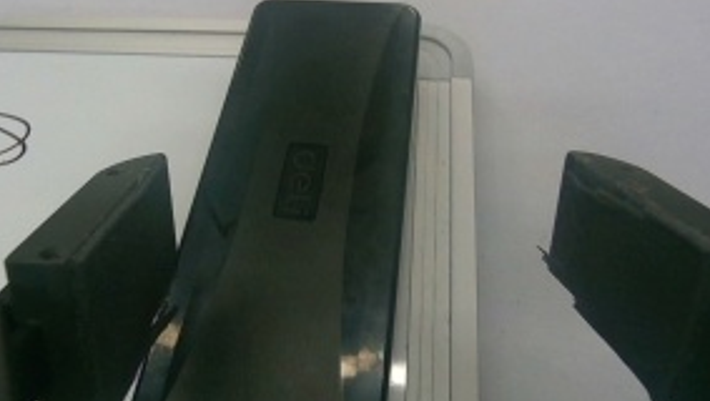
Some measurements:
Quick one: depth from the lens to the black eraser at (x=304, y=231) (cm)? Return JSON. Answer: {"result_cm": 12.3}
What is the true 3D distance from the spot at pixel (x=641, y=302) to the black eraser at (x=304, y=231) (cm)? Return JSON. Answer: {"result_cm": 6.8}
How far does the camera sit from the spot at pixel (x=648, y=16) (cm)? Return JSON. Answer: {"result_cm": 20.8}
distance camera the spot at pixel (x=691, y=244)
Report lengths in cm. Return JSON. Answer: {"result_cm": 7.3}
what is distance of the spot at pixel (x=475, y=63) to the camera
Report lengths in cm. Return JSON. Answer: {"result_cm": 19.7}
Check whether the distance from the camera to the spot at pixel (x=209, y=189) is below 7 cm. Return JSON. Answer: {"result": false}
